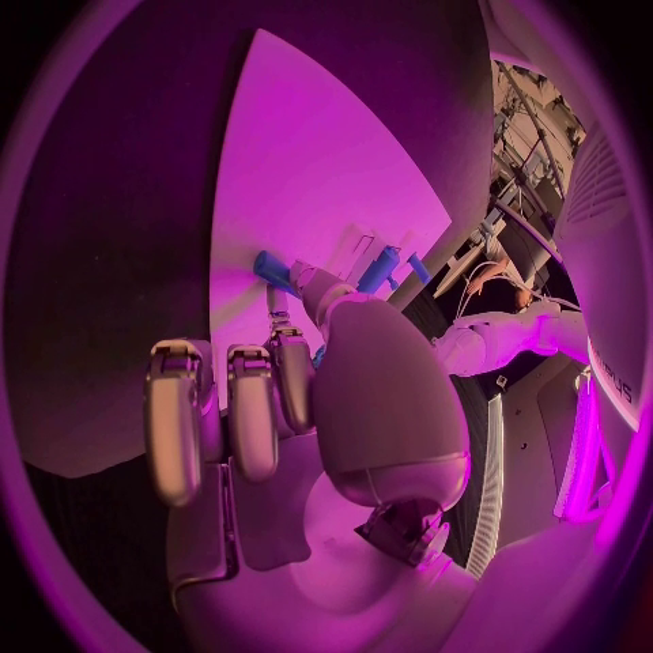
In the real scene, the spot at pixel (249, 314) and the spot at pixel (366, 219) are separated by 12 cm, point to point.
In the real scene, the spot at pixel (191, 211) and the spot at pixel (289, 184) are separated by 5 cm, point to point.
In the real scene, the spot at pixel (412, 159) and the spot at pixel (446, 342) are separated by 33 cm, point to point.
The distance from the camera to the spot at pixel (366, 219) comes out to 15 cm.
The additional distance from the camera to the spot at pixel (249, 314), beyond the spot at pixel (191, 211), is 8 cm.
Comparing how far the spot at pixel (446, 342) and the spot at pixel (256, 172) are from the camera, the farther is the spot at pixel (446, 342).
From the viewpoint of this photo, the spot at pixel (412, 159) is 12 cm away.
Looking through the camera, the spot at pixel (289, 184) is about 9 cm away.
